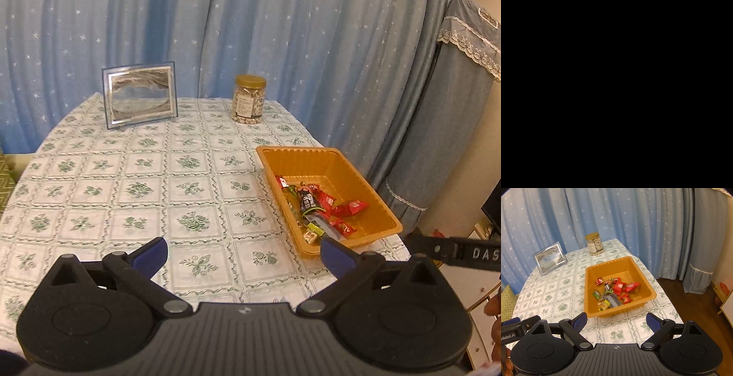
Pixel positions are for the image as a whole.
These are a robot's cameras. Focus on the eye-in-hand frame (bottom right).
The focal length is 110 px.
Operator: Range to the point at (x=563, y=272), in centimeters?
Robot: About 62.6 cm.
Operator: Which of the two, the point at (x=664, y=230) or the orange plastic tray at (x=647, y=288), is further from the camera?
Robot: The point at (x=664, y=230).
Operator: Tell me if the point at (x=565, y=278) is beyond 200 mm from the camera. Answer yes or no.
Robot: Yes.
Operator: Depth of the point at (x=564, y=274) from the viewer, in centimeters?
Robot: About 60.7 cm.
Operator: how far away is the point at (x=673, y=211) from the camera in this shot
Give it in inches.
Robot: About 32.9 in.
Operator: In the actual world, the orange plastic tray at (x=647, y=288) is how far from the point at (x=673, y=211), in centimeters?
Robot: About 109.8 cm.
